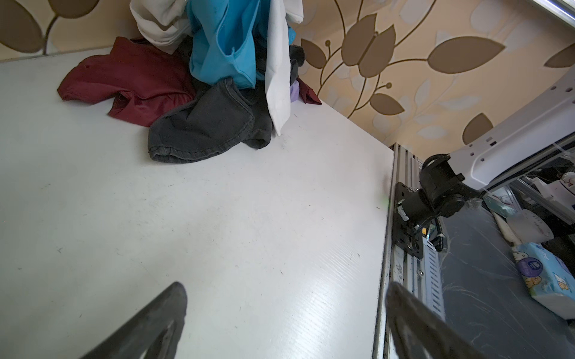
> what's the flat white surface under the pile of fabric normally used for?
putting things on or working at
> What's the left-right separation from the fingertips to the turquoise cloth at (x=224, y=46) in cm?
About 10 cm to the left, I think.
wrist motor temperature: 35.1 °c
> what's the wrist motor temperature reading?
35.1 °c
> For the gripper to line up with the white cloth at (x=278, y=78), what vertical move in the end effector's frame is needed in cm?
I'd say 8 cm up.
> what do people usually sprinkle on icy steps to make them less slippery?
salt or sand
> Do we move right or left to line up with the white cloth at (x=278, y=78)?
Left for the white cloth at (x=278, y=78).
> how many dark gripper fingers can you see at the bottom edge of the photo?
two
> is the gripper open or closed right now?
the gripper is open.
